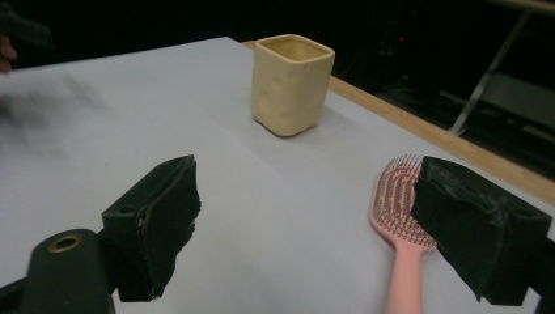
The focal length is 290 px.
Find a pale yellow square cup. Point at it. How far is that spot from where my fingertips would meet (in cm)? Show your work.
Where the fingertips would meet: pixel (299, 173), depth ≈ 11.2 cm
Pale yellow square cup: pixel (280, 60), depth ≈ 32.7 cm
Ahead = object depth - fingertip depth = 32.7 - 11.2 = 21.5 cm
Right of the fingertips ≈ -0.4 cm
Down from the fingertips ≈ -11.7 cm
Straight-line distance = sqrt(ahead^2 + right^2 + down^2) = sqrt(21.5^2 + (-0.4)^2 + (-11.7)^2) = 24.5 cm
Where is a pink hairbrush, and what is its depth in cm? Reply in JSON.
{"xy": [394, 223], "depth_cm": 28.3}
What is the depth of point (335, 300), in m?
0.230
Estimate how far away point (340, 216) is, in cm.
29.9
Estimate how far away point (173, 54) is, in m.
0.577
